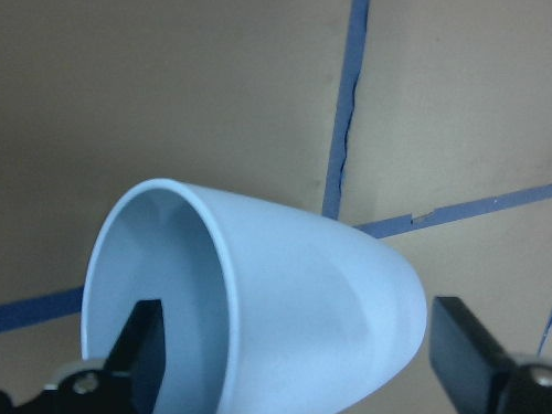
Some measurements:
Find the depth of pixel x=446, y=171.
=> 0.260 meters.
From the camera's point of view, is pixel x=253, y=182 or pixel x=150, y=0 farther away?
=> Pixel x=253, y=182.
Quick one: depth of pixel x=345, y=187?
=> 0.224 meters.
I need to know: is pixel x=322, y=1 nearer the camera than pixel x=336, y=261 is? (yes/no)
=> No.
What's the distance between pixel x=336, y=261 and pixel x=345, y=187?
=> 0.081 meters.
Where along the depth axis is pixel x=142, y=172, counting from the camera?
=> 0.169 meters.
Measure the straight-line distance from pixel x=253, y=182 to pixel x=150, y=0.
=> 0.075 meters.
